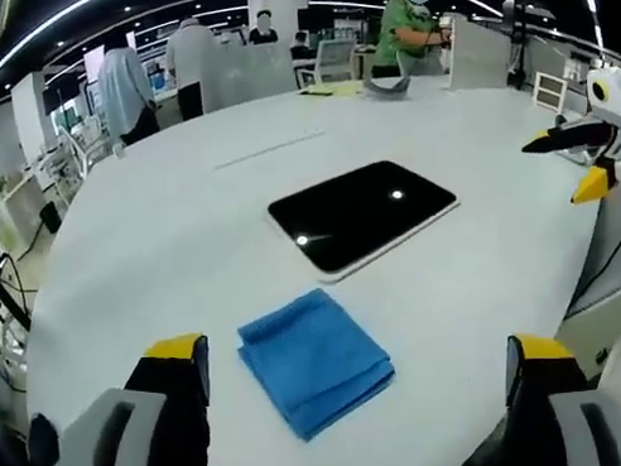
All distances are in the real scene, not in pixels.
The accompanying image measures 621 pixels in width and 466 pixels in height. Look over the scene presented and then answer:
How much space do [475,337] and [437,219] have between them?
0.171 metres

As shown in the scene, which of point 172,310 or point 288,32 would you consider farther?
point 288,32

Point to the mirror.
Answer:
[361,214]

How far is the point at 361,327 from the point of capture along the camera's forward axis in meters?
0.224

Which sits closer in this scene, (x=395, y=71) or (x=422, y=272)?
(x=422, y=272)

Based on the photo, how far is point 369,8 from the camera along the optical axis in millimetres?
4467

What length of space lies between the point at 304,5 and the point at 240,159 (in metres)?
6.199

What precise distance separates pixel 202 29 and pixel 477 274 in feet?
8.556

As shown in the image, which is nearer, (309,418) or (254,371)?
(309,418)

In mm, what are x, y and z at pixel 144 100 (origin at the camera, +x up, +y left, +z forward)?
(1131, 1533, 1835)

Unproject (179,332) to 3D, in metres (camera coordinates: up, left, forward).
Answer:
(-0.102, 0.137, 0.239)

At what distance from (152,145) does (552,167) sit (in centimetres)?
115.7

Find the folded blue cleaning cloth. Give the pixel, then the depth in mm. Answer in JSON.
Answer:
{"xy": [313, 359], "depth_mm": 197}

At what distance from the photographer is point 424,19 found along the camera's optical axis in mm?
1168

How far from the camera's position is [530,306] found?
0.641 ft

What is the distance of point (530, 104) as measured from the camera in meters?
0.881

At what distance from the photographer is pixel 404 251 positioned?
0.285 meters

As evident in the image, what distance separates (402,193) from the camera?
1.191ft

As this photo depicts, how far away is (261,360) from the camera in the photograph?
0.203 meters
